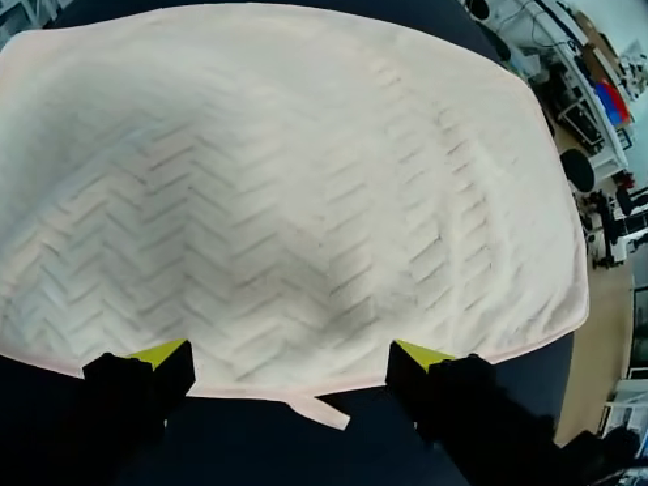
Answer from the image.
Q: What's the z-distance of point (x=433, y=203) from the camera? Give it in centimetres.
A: around 17.5 centimetres
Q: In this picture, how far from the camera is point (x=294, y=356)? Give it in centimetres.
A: around 13.8 centimetres
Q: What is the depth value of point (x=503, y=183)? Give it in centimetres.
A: around 20.1 centimetres
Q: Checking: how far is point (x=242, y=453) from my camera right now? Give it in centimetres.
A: around 11.7 centimetres
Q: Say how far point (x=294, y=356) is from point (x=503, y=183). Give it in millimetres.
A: around 217 millimetres
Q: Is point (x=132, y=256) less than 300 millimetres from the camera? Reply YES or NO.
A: YES
